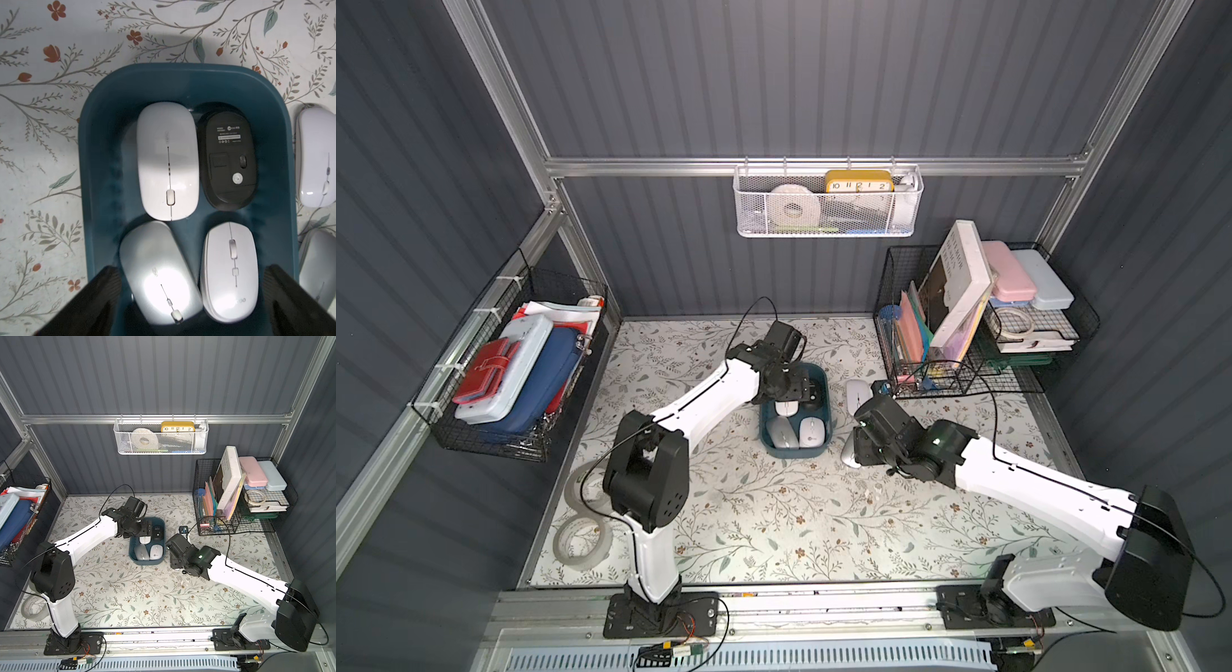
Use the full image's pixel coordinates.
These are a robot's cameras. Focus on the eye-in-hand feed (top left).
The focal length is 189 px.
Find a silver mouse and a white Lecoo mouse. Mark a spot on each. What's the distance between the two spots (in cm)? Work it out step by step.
Silver mouse: at (158, 270), depth ≈ 17.6 cm
White Lecoo mouse: at (230, 270), depth ≈ 18.5 cm
Gap in the image plane ≈ 6.9 cm
Depth gap = 18.5 - 17.6 = 0.9 cm
Straight-line distance = √(gap in the image plane² + depth gap²) = √(6.9² + 0.9²) = 7.0 cm
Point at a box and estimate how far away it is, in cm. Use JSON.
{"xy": [95, 146], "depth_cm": 13.9}
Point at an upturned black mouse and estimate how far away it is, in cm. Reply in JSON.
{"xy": [228, 159], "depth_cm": 18.1}
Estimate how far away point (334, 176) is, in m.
0.216
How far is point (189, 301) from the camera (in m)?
0.183
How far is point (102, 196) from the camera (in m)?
0.147
